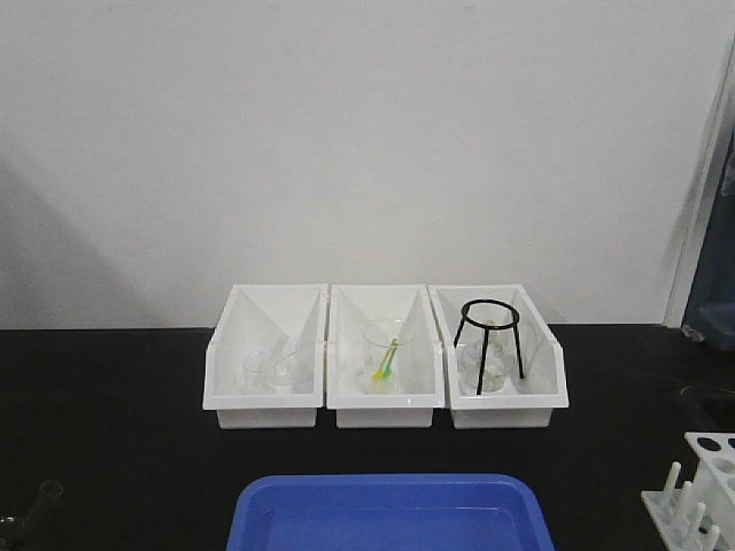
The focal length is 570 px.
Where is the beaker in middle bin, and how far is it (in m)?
(381, 348), 0.937 m
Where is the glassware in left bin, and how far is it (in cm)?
(263, 371), 87.6 cm
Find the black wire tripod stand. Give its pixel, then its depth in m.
(478, 301), 0.915 m
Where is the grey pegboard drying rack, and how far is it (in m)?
(711, 312), 0.967 m
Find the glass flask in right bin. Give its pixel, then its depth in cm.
(498, 373), 85.0 cm
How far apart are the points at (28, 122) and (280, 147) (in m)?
0.38
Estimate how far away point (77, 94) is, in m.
0.85
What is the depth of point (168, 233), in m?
0.94
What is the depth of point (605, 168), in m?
0.92
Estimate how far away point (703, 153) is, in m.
0.90
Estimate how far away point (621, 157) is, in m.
0.91
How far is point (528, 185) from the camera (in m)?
0.92
